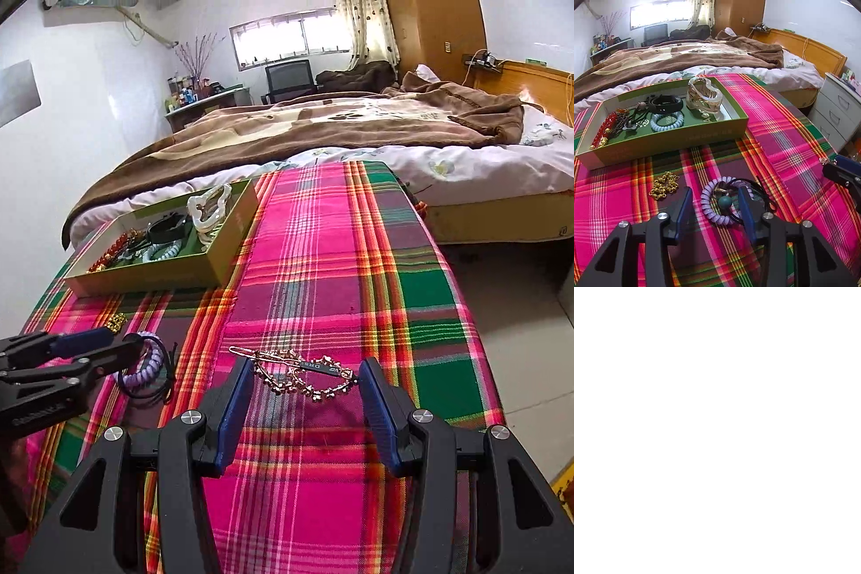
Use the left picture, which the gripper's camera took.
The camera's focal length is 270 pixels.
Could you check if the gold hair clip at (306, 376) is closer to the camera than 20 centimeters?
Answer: yes
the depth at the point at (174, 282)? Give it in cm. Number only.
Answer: 23
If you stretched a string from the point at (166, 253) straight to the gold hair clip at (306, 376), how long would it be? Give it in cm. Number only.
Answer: 22
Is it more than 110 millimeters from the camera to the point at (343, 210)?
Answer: yes
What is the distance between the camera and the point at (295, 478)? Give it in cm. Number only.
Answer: 11
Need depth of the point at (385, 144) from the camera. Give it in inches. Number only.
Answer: 23
